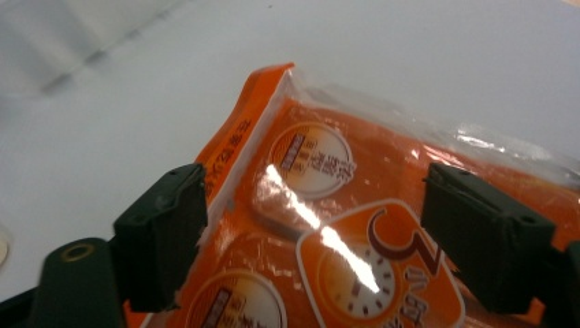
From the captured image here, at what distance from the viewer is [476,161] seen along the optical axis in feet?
0.448

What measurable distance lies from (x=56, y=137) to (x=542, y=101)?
0.276 m

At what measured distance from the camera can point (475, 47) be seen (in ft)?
0.621

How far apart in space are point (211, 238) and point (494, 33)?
0.217 metres

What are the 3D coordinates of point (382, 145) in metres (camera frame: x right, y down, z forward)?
(0.041, -0.008, 0.132)

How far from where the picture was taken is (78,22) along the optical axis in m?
0.162

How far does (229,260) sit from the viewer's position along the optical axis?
0.112 meters

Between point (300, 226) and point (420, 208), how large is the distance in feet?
0.159

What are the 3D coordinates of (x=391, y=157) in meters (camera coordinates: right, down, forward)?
(0.045, -0.003, 0.129)

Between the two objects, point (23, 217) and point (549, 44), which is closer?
point (23, 217)

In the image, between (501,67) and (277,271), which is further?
(501,67)

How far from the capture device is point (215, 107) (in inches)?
6.74

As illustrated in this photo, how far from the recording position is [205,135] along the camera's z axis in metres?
0.163

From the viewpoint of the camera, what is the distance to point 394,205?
11.8 cm

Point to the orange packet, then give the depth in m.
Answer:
(322, 205), 0.118 m

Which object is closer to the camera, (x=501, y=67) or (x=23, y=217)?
(x=23, y=217)

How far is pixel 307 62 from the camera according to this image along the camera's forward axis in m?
0.185

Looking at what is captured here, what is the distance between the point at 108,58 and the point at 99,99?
1.23 inches
